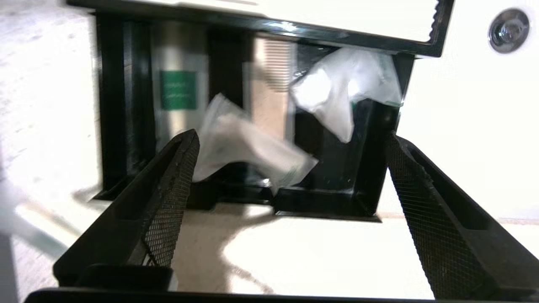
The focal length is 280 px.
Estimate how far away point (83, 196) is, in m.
0.24
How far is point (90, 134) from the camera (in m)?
0.23
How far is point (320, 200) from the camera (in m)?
0.22
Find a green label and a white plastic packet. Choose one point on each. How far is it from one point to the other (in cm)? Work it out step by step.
Green label: pixel (178, 81), depth: about 19.6 cm
White plastic packet: pixel (352, 76), depth: about 19.3 cm
Offset in the image plane: about 12.3 cm
Depth offset = 19.6 - 19.3 = 0.3 cm
Distance = sqrt(offset in the image plane^2 + depth offset^2) = sqrt(12.3^2 + 0.3^2) = 12.3 cm
